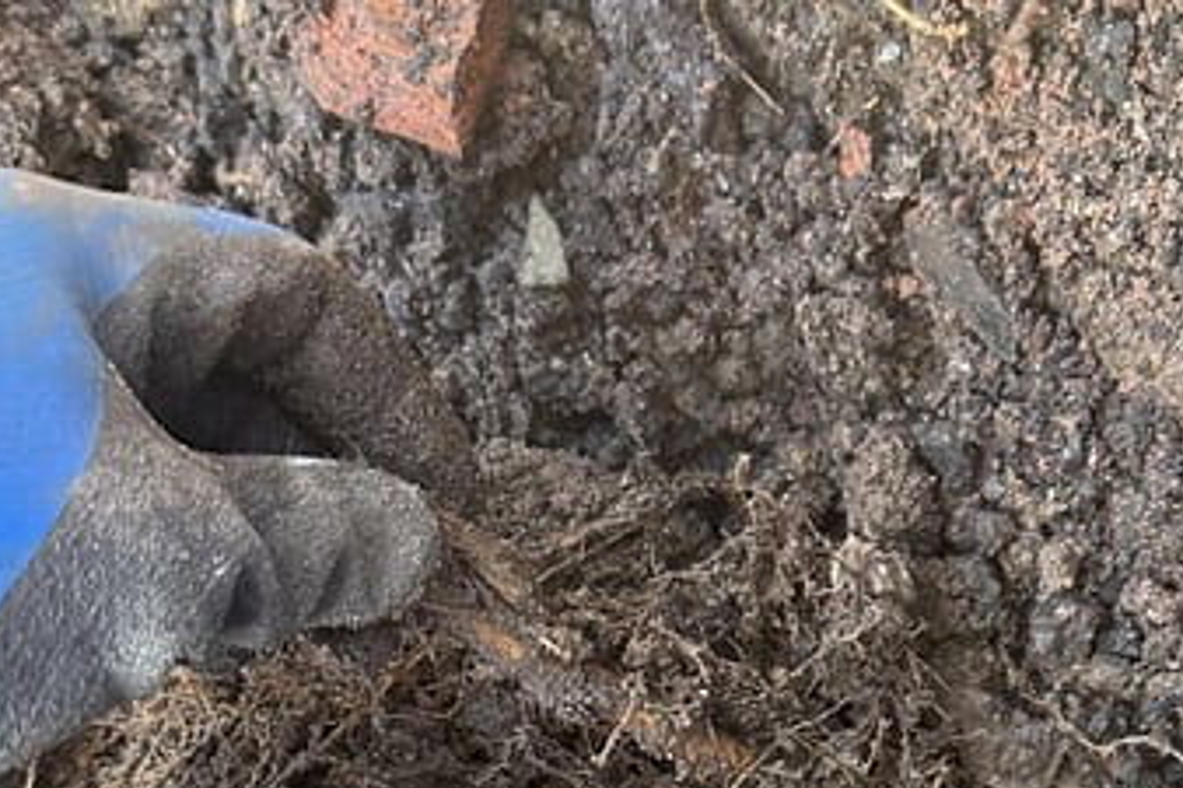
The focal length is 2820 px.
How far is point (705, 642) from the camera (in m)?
0.505
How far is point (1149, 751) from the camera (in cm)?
50.3
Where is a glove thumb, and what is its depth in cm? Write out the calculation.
Position in the image: (323, 544)
Endpoints: (246, 565), (435, 520)
Size in the image = sqrt((435 - 246)^2 + (565 - 520)^2) = 194 px
Actual size ≈ 3.1 cm
Distance from the camera = focal length * actual size / size in the image = 2820 * 3.1 / 194 = 45.1 cm
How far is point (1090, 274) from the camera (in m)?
0.478
